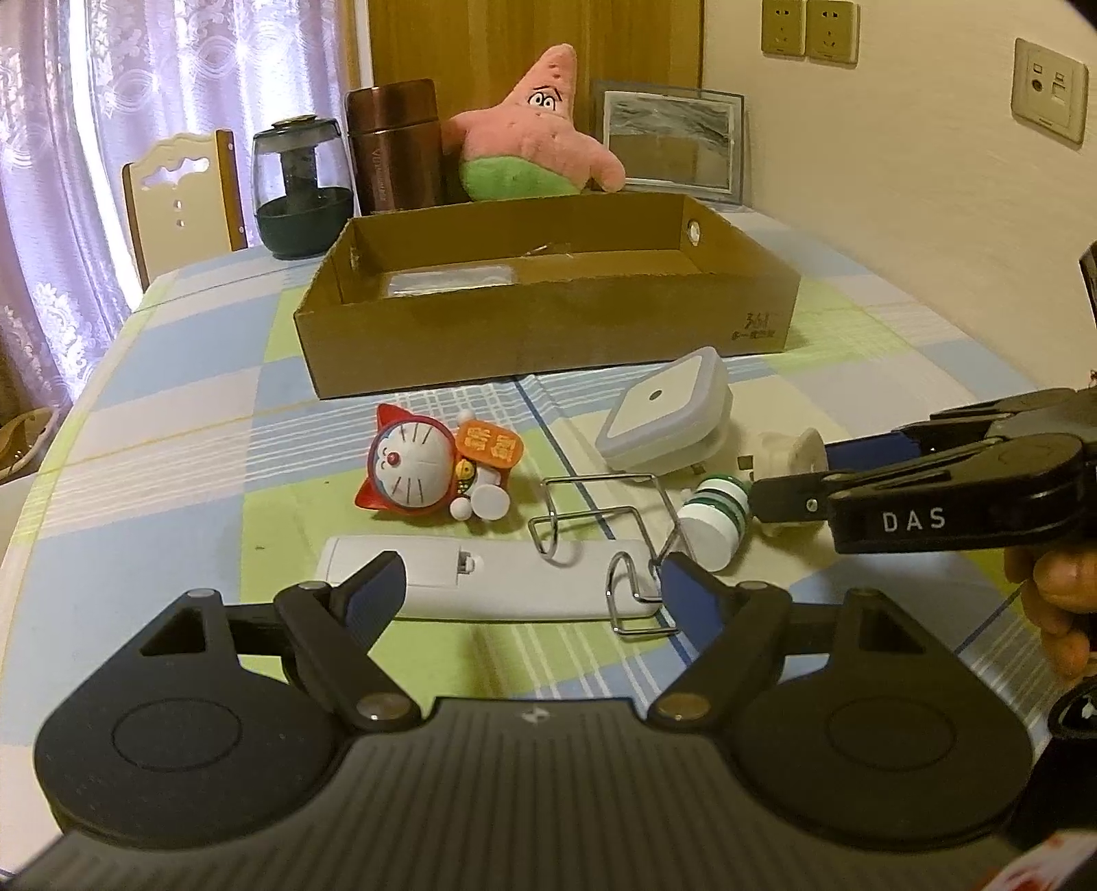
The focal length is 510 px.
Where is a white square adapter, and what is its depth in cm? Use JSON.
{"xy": [659, 419], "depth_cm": 22.2}
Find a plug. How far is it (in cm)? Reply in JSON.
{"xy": [804, 449], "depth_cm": 20.5}
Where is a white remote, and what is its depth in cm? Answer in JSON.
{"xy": [494, 583], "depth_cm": 19.6}
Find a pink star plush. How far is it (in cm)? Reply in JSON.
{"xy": [535, 131], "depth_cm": 51.6}
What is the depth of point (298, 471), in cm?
26.4
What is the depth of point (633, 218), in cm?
47.4
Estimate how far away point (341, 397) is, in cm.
31.7
